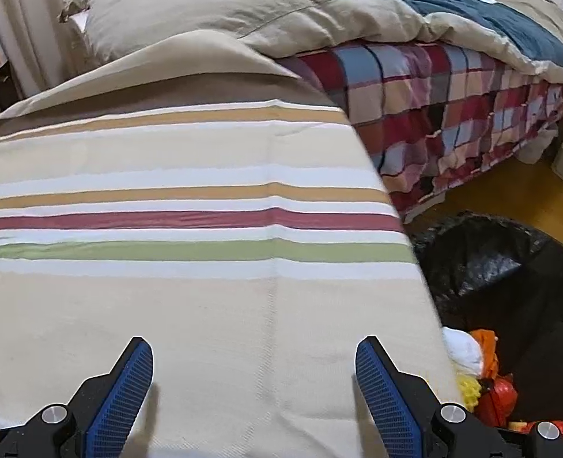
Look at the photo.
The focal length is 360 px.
(1) Along the viewing direction, how far away is pixel (499, 191)?
Solution: The z-distance from the camera to pixel (499, 191) is 1205 millimeters.
(2) The bed located at (369, 14) — depth? Don't guess: give 'NOT_FOUND' if it isn't shown.
Solution: From where the picture was taken, the bed located at (369, 14) is about 394 millimeters away.
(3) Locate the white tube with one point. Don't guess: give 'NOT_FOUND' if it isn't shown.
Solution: NOT_FOUND
